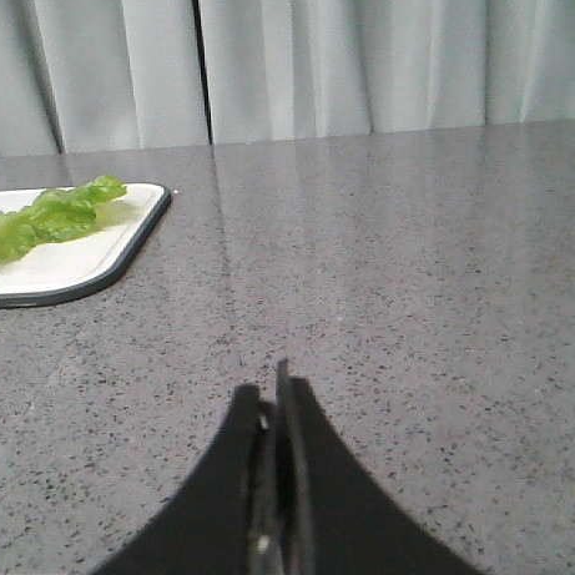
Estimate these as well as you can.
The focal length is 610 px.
Taking min over x of the image's centre point and the lettuce, which would be picked, the object or the centre? Answer in JSON.
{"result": "the object"}

Suppose the lettuce gets bumped rightward in the photo. Does that move it toward the centre? Answer in JSON.
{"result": "yes"}

